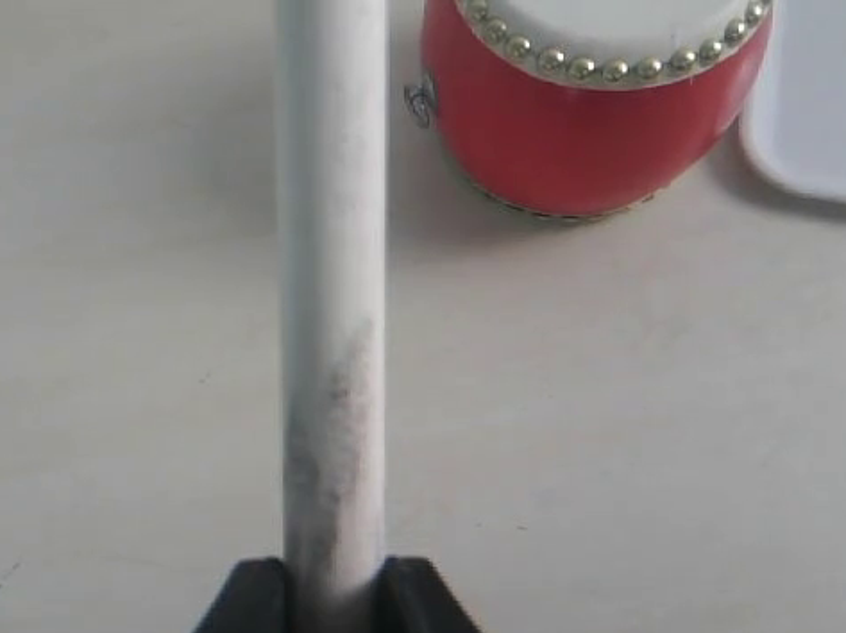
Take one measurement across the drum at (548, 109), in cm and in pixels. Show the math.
Real size ≈ 13.4 cm
Endpoints: (410, 109), (741, 109)
Apparent size = 741 − 410 = 331 px
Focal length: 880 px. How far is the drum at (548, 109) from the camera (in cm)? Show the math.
Distance from the camera = focal length × real size ÷ apparent size = 880 × 13.4 ÷ 331 = 35.6 cm
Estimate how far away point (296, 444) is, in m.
0.106
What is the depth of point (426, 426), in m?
0.371
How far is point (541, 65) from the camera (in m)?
0.318
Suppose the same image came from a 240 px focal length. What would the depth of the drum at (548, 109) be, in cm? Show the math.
Distance from the camera = focal length × real size ÷ apparent size = 240 × 13.4 ÷ 331 = 9.7 cm
